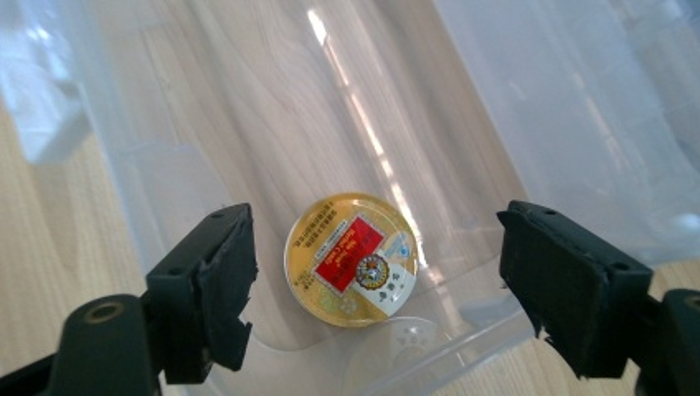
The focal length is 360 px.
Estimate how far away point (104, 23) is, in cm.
21.3
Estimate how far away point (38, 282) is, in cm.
18.1
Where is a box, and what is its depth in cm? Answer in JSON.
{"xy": [248, 106], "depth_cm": 21.7}
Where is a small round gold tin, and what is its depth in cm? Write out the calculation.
Location: (350, 261)
Opposite edges: (284, 259), (416, 259)
Size in the image = 416 − 284 = 132 px
Actual size ≈ 6.9 cm
Depth = focal length × actual size / size in the image = 360 × 6.9 / 132 = 18.8 cm
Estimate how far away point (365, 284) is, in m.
0.184
